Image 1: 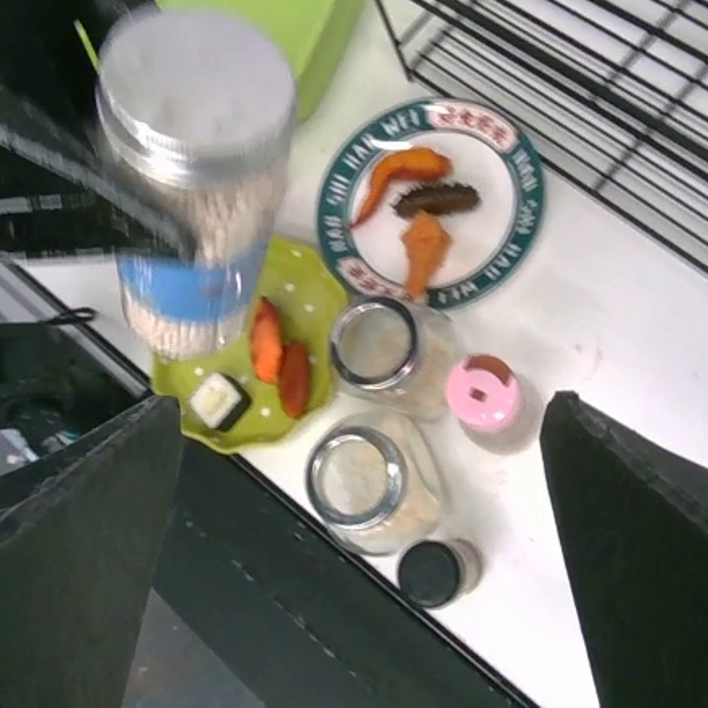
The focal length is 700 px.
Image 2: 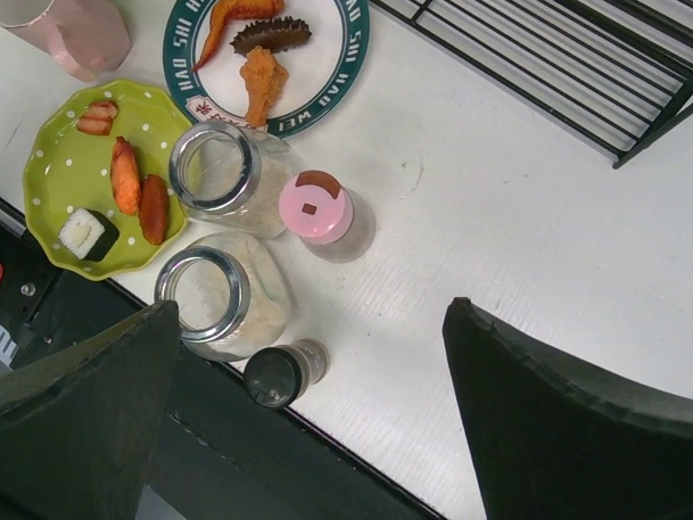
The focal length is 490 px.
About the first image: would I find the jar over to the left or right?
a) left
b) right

a)

